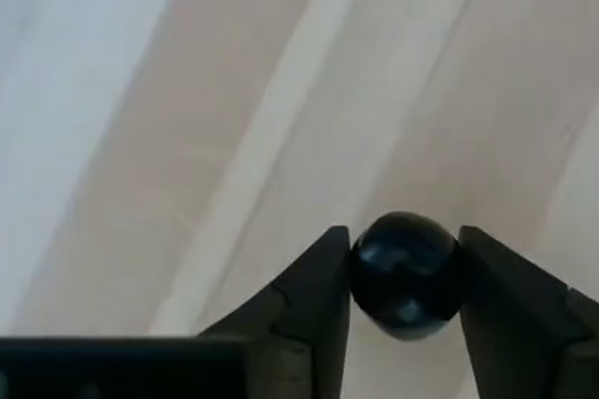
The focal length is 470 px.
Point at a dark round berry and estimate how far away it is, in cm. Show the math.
Location: (404, 273)
Opposite edges: (365, 231), (451, 317)
Apparent span = √((451 − 365)² + (317 − 231)²) = 122 px
True span ≈ 2.3 cm
Distance = focal length × true span / apparent span = 470 × 2.3 / 122 = 8.9 cm
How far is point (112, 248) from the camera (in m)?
0.15
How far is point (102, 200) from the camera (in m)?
0.15
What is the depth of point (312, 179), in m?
0.15
